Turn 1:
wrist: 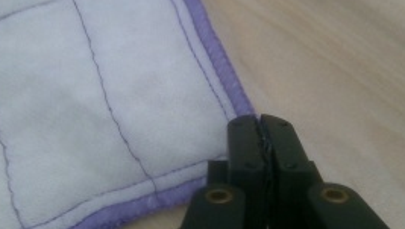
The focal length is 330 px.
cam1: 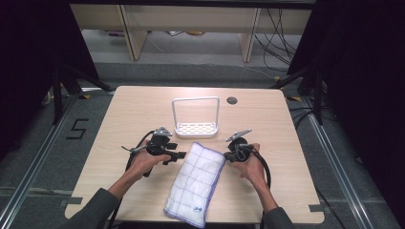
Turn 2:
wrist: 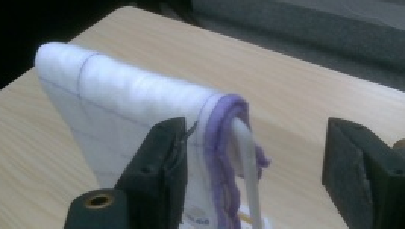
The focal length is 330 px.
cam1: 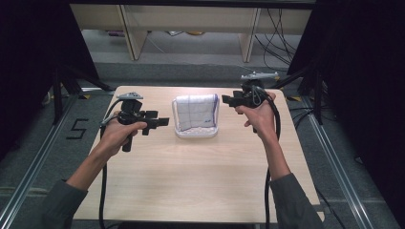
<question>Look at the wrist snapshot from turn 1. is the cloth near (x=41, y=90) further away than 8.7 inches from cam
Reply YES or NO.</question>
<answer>NO</answer>
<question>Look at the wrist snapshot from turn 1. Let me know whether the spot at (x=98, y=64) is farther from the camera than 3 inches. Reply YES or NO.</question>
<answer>YES</answer>
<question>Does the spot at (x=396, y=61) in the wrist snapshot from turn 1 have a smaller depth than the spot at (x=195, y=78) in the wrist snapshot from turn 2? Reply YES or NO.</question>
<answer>YES</answer>
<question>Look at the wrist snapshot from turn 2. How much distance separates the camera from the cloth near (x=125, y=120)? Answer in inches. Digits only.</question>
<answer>7.3</answer>
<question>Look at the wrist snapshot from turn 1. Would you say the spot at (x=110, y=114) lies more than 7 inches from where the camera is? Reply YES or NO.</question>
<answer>NO</answer>
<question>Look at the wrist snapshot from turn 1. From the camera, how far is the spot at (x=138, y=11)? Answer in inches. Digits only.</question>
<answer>5.6</answer>
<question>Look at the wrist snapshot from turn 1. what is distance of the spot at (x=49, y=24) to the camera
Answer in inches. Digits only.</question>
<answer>5.8</answer>
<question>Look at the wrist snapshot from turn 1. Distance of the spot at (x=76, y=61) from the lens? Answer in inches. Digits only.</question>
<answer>5.5</answer>
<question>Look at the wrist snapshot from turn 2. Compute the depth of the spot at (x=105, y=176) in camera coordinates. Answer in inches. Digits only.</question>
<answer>10.7</answer>
